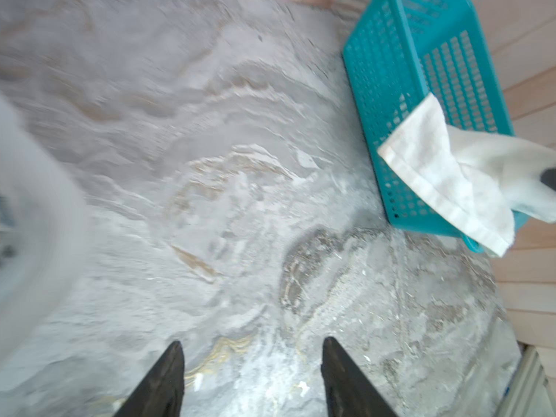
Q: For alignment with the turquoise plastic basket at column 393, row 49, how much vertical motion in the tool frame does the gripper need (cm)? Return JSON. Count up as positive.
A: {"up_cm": 11.8}
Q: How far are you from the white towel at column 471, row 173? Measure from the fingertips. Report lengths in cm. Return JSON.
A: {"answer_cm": 32.3}
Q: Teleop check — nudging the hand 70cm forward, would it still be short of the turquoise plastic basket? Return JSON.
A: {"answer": false}
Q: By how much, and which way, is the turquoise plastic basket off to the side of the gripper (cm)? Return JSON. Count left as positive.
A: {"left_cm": -17.8}
